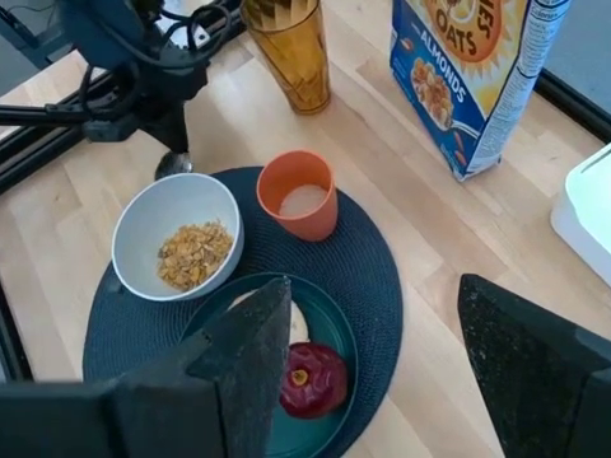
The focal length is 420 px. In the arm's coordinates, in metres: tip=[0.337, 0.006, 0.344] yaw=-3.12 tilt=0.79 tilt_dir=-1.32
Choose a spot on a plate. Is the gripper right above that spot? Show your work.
Plate: pixel (301, 437)
Where the gripper would land: (422, 379)
Gap right in the picture ≈ -0.121 m
Gap up in the picture ≈ -0.054 m
Picture right, in the arm's axes = (cos(yaw), sin(yaw)) = (cos(-3.12), sin(-3.12)) = (-1.000, -0.022)
Picture up, in the arm's axes = (-sin(yaw), cos(yaw)) = (0.022, -1.000)
Move = gap right × picture right + gap up × picture up = -0.121 × (-1.000, -0.022) + (-0.054) × (0.022, -1.000) = (0.120, 0.057) m
Target = tip + move = (0.337, 0.006) + (0.120, 0.057) = (0.457, 0.063) m
Distance to move = √(0.120² + 0.057²) = 0.133 m
Lined up (within 0.02 m)? 0.133 ≥ 0.02, so no
